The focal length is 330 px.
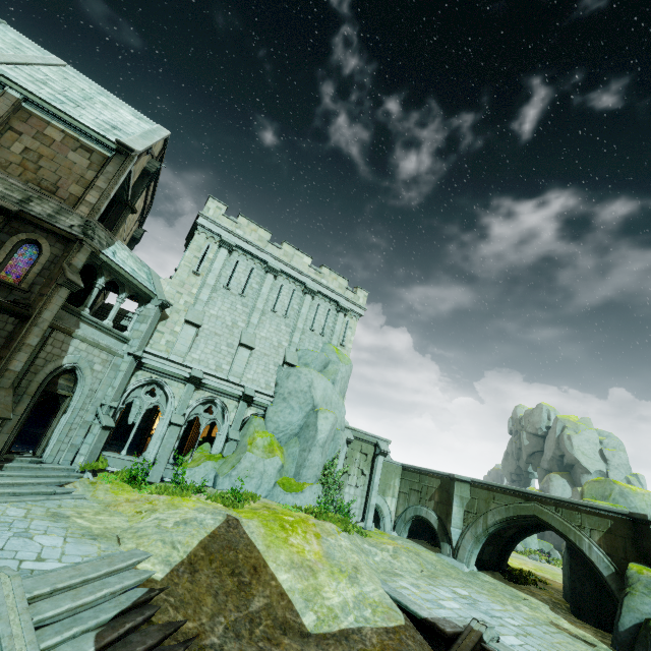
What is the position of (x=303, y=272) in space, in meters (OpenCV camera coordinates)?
(-1.60, -3.90, 23.78)

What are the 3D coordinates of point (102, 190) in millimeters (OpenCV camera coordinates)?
(-10455, -6311, 15242)

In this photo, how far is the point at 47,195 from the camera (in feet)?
46.3

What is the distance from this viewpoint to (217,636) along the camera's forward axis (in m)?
7.80

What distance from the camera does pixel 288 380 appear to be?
20.5 meters

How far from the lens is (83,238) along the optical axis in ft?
43.4

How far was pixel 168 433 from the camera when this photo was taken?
16.6 metres

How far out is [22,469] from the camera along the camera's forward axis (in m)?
12.2

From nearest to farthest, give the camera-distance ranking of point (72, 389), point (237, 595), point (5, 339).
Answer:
point (237, 595) → point (5, 339) → point (72, 389)

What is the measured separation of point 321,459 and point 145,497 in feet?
29.1

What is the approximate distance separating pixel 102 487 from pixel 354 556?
11.0m

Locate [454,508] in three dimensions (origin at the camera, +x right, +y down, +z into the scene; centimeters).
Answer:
(811, 1151, 2052)

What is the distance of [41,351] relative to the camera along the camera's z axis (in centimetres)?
1259

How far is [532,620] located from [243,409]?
632 inches

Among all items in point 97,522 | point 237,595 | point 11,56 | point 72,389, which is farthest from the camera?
point 11,56

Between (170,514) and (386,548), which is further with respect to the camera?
(386,548)

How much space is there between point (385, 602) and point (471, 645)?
8.97 feet

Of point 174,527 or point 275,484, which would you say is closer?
point 174,527

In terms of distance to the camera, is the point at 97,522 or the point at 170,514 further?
the point at 170,514

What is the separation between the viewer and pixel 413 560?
16.6m

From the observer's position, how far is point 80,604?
652cm

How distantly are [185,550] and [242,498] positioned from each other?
16.9ft

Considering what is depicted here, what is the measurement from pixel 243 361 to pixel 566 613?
20317 millimetres
